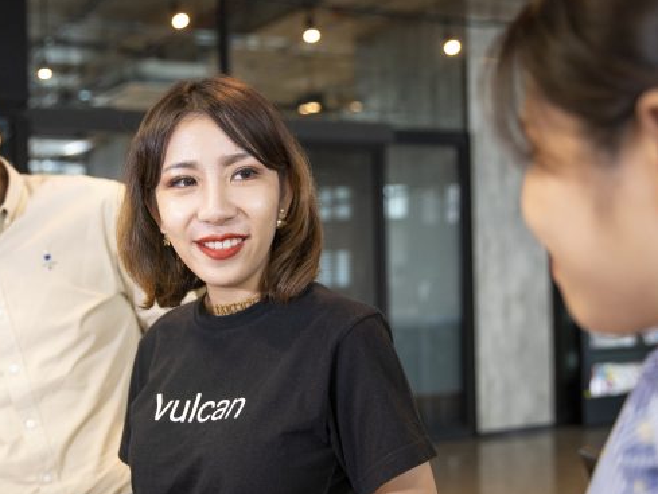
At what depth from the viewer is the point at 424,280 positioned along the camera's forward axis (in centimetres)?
781

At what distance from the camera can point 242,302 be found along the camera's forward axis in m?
1.37

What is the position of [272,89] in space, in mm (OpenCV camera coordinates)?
(-462, -1276, 7209)

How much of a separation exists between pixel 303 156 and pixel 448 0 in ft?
23.0

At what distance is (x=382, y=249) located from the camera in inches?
293

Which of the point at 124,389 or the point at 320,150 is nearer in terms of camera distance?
the point at 124,389

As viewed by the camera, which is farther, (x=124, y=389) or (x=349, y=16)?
(x=349, y=16)

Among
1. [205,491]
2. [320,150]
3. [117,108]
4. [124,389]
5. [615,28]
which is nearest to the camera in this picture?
[615,28]

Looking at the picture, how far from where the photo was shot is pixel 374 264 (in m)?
7.44

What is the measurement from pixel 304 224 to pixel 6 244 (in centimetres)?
80

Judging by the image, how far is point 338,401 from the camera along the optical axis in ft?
3.94

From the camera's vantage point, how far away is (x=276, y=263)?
1363mm

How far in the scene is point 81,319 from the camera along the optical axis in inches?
72.7

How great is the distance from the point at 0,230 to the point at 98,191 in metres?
0.24

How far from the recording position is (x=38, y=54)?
6072 millimetres

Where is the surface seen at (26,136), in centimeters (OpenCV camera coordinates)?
(-202, -74, 580)

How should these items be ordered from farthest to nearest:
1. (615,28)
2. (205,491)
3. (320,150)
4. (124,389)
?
(320,150) > (124,389) > (205,491) > (615,28)

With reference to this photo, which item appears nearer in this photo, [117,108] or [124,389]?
[124,389]

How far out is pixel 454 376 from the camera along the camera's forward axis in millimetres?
7956

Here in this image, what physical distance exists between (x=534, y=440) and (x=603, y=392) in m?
1.07

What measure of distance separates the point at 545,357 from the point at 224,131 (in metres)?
7.41

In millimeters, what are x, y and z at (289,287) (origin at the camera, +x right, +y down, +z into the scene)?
(-59, 61, 1326)

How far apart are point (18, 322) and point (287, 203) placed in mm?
747
